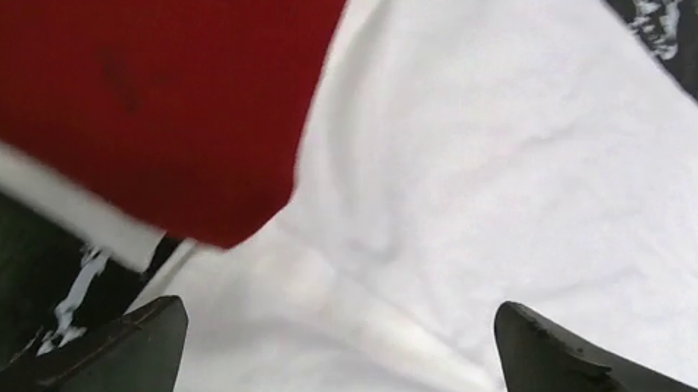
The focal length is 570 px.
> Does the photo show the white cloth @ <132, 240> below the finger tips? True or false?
False.
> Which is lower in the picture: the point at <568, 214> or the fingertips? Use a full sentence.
In the picture, the fingertips appear lower than the point at <568, 214>.
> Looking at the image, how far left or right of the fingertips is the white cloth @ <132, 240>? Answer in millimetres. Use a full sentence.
Lining my fingers up with the white cloth @ <132, 240> takes a sideways move of 66mm left.
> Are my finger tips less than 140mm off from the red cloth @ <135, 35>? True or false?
True.
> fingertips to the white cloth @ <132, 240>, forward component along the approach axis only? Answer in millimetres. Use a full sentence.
For the fingertips to be even with the white cloth @ <132, 240>, the arm must advance 33mm.
